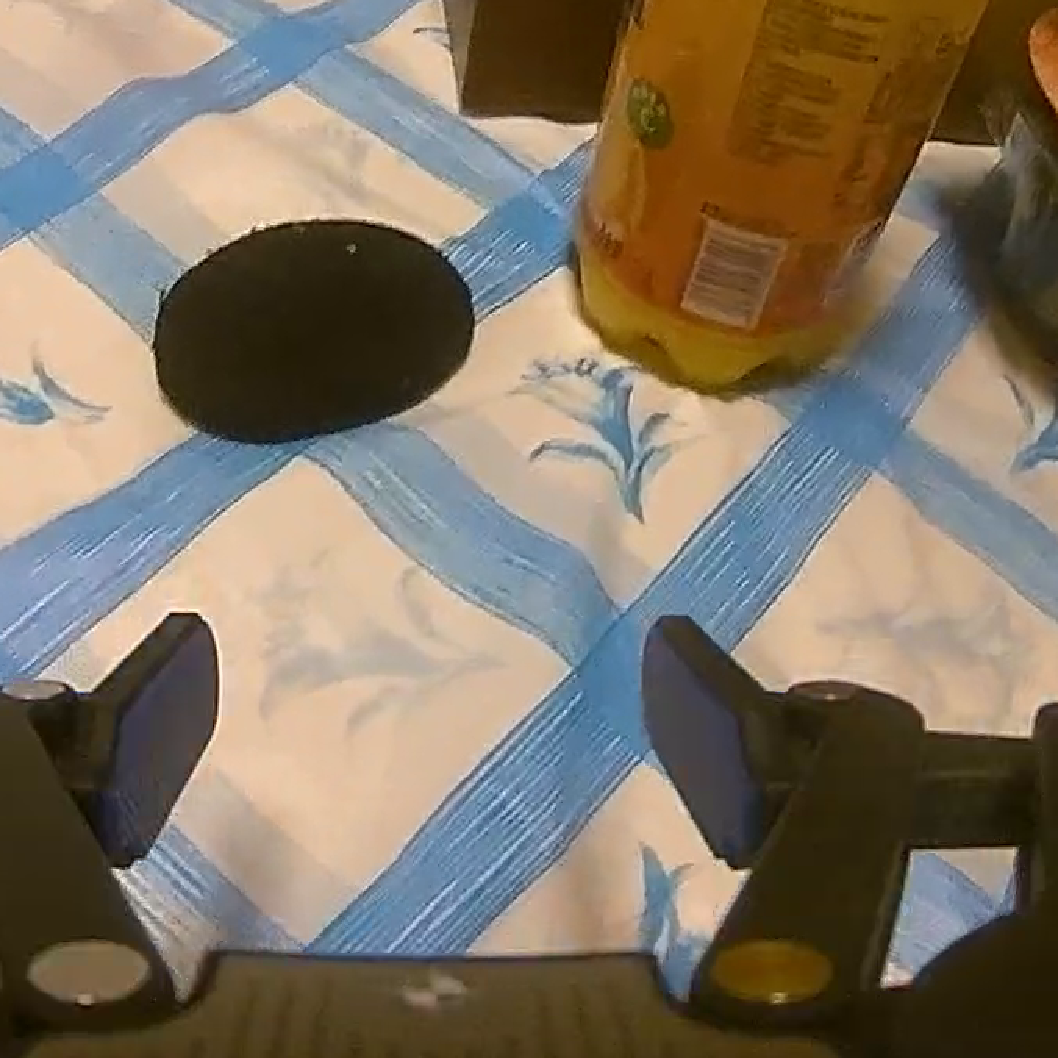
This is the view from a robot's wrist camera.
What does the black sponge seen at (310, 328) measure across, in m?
0.089 m
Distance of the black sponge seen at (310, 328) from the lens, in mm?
317 mm
